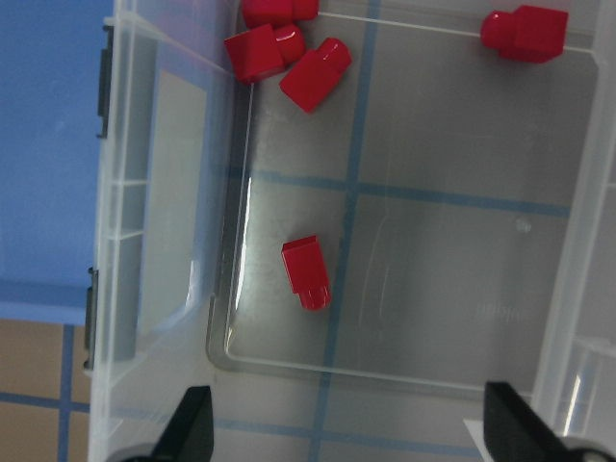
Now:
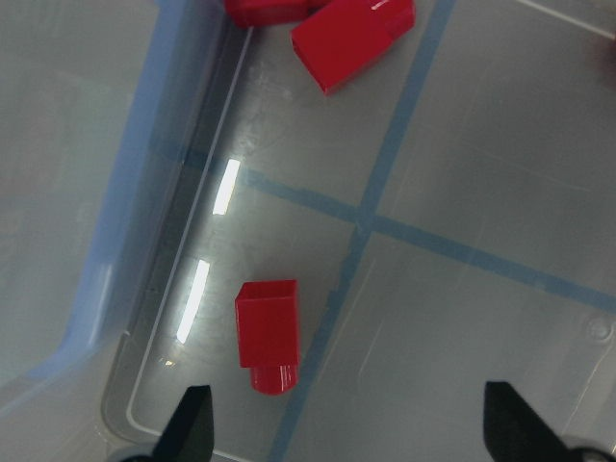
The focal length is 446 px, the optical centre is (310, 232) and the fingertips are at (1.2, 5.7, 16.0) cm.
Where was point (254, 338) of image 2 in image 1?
[298, 272]
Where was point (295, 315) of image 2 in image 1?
[319, 253]
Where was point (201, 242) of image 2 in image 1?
[250, 224]
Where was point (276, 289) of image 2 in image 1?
[305, 241]
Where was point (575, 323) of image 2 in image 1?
[507, 225]
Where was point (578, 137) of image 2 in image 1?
[477, 103]
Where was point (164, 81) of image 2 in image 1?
[212, 130]
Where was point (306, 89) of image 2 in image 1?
[295, 114]
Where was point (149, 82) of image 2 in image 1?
[207, 133]
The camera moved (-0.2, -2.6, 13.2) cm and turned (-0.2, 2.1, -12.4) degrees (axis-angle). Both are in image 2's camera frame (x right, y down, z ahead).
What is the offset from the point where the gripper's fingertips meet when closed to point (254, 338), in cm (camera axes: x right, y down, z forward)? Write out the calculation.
Same point in image 1: (298, 272)
Lens distortion: small
Corrected for the turn = (298, 272) rotated by (0.2, -2.1, 12.4) degrees = (274, 265)
Disparity in y = 265 − 338 = -73 px
Pixels from centre = 265 − 232 = 33 px
Depth = (focal length × move down − pixels from centre × move ahead) ÷ disparity = (446 × (-2.6) − 33 × 13.2) ÷ (-73) = (-1159.6 − 435.6) ÷ (-73) = -1595.2 ÷ (-73) = 21.9 cm
Right of the camera = (x − centre x) × depth ÷ focal length = (254 − 310) × 21.9 ÷ 446 = -2.7 cm
Down from the camera = (y − centre y) × depth ÷ focal length = (338 − 232) × 21.9 ÷ 446 = 5.2 cm
Offset = (right, down, depth) − fingertips = (-2.7, 5.2, 21.9) − (1.2, 5.7, 16.0) = (-3.9, -0.5, 5.9) cm
Between the fingers? no
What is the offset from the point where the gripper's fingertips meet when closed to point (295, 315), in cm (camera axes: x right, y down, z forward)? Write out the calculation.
Same point in image 1: (319, 253)
Lens distortion: small
Corrected for the turn = (319, 253) rotated by (0.2, -2.1, 12.4) degrees = (298, 251)
Disparity in y = 251 − 315 = -64 px
Pixels from centre = 251 − 232 = 19 px
Depth = (focal length × move down − pixels from centre × move ahead) ÷ disparity = (446 × (-2.6) − 19 × 13.2) ÷ (-64) = (-1159.6 − 250.8) ÷ (-64) = -1410.4 ÷ (-64) = 22.0 cm
Right of the camera = (x − centre x) × depth ÷ focal length = (295 − 310) × 22.0 ÷ 446 = -0.7 cm
Down from the camera = (y − centre y) × depth ÷ focal length = (315 − 232) × 22.0 ÷ 446 = 4.1 cm
Offset = (right, down, depth) − fingertips = (-0.7, 4.1, 22.0) − (1.2, 5.7, 16.0) = (-1.9, -1.6, 6.0) cm
Between the fingers? no
